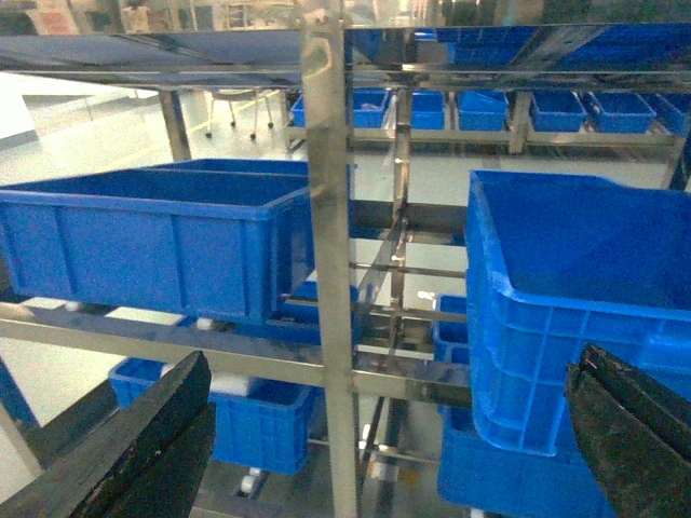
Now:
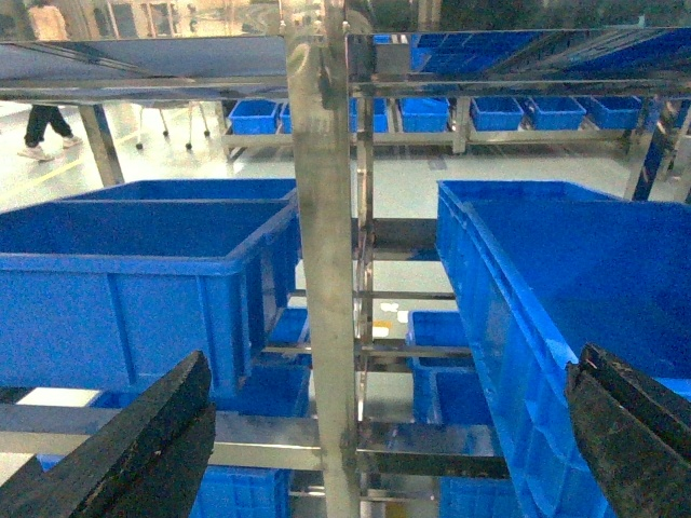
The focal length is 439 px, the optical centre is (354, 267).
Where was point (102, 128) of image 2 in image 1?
[177, 116]
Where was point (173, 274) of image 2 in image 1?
[219, 217]
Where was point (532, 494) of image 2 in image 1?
[481, 402]
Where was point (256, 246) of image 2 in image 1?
[287, 203]
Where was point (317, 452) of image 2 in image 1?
[321, 369]
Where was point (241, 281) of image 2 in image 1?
[273, 227]
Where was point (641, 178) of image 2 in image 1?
[678, 175]
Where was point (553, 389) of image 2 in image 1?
[493, 309]
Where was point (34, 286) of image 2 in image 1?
[116, 222]
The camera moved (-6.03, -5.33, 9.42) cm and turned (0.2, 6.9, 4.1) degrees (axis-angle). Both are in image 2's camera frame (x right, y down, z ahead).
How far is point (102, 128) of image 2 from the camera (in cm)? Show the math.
Same point in image 1: (177, 116)
Lens distortion: small
With the camera's turn undone = (177, 116) rotated by (-0.2, -6.9, -4.1) degrees = (101, 124)
Parallax in y = 124 - 128 = -4 px, too small to triangulate
Depth by eye ≈ 102.2 cm
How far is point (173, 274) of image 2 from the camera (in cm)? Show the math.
Same point in image 1: (219, 217)
Lens distortion: small
With the camera's turn undone = (219, 217) rotated by (-0.2, -6.9, -4.1) degrees = (155, 228)
Parallax in y = 228 - 274 = -46 px
Pixels from centre = 228 - 267 = -39 px
Depth = (focal length × move down - pixels from centre × move ahead) / parallax = (439 × (-5.33) - (-39) × 9.42) / (-46) = (-2339.87 - (-367.38)) / (-46) = -1972.49 / (-46) = 42.9 cm
